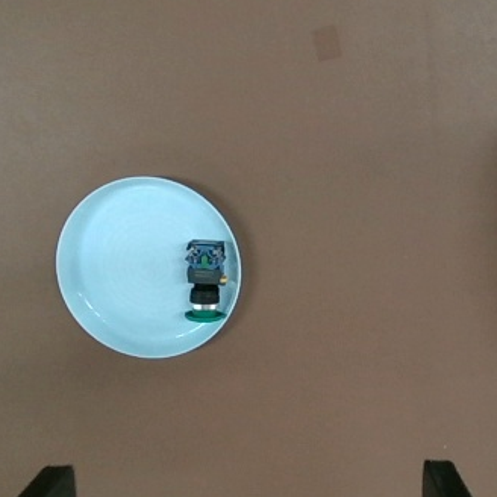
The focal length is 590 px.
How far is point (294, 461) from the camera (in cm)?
63.5
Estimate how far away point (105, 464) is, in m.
0.644
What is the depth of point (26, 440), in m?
0.641
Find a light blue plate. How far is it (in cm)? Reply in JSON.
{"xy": [121, 267], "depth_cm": 59.8}
